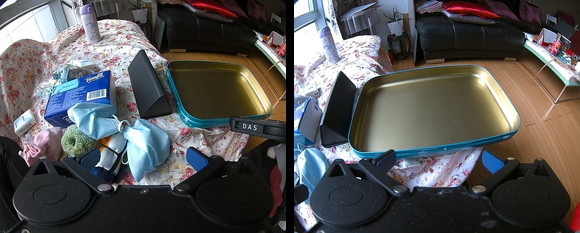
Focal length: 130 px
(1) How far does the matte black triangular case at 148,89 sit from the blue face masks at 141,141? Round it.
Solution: approx 10 cm
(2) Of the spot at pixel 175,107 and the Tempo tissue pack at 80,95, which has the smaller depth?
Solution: The closer one is the Tempo tissue pack at 80,95.
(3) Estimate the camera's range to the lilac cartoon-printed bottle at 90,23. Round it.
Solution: 40 cm.
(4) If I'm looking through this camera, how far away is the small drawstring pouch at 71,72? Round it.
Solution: The depth is 26 cm.
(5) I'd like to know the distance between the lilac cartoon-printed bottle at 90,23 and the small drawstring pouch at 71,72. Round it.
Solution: It comes to 30 cm.
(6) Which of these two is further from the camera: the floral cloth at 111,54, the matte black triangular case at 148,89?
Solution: It would be the floral cloth.
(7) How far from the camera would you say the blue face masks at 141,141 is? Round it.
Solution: The camera is 17 cm from the blue face masks at 141,141.
